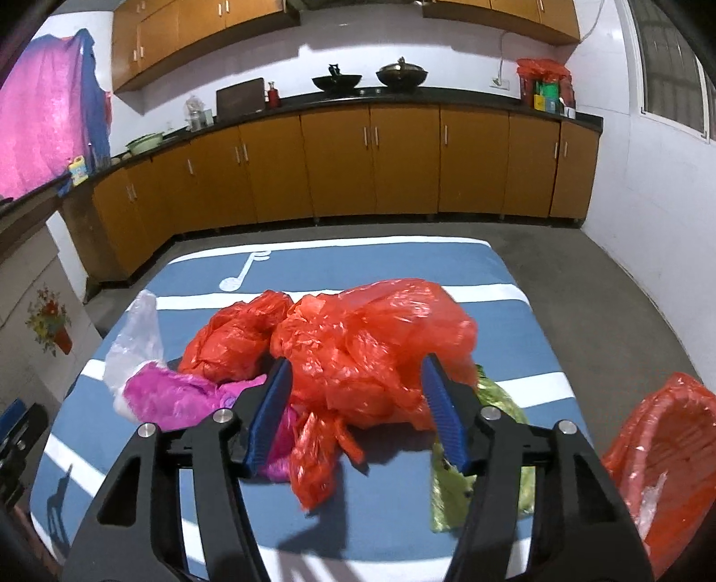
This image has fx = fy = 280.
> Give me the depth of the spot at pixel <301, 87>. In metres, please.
1.569 metres
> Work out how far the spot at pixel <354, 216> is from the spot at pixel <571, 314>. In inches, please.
52.4 inches
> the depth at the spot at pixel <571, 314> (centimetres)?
90.2 centimetres
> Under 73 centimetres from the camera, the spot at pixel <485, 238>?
No
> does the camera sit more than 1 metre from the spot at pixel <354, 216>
Yes
